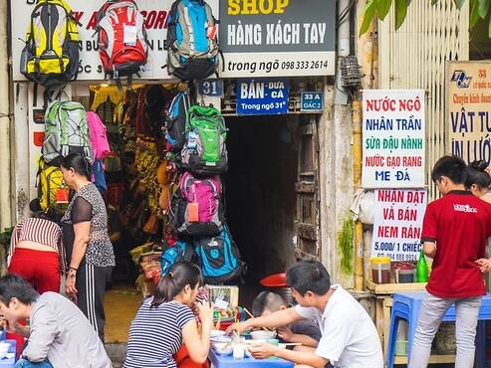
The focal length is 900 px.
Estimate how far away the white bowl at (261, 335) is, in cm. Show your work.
Opposite edges: (249, 335), (276, 334)
Actual span ≈ 18.1 cm
Span in the image = √((276 − 249)² + (335 − 334)²) = 27 px
Depth = focal length × actual span / span in the image = 900 × 18.1 / 27 = 603.3 cm
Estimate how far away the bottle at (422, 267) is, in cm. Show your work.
Opposite edges: (422, 251), (422, 282)
Actual span ≈ 28.7 cm
Span in the image = 282 − 251 = 31 px
Depth = focal length × actual span / span in the image = 900 × 28.7 / 31 = 833.2 cm
